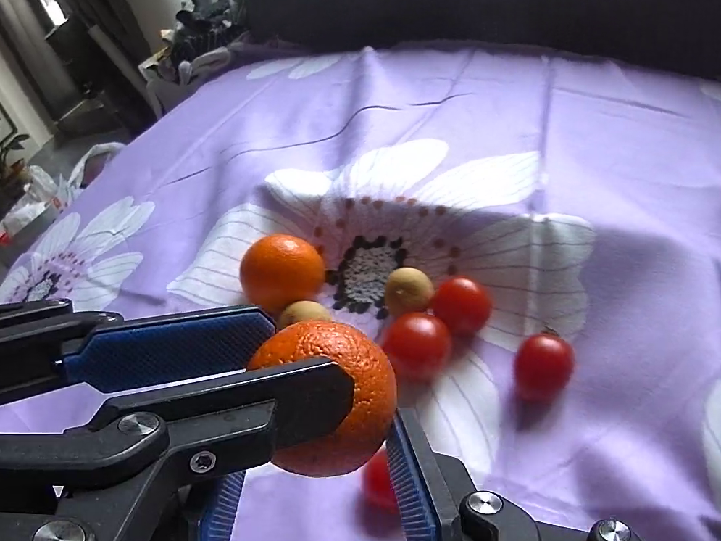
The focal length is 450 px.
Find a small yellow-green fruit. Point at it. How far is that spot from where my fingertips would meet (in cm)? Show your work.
Where the fingertips would meet: pixel (322, 427), depth ≈ 12.9 cm
Small yellow-green fruit: pixel (406, 288), depth ≈ 21.5 cm
Ahead = object depth − fingertip depth = 21.5 − 12.9 = 8.6 cm
Right of the fingertips ≈ 4.2 cm
Down from the fingertips ≈ -4.4 cm
Total distance = √(ahead² + right² + down²) = √(8.6² + 4.2² + (-4.4)²) = 10.5 cm
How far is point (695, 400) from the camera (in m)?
0.123
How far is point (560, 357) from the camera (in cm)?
16.5
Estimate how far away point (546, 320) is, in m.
0.193
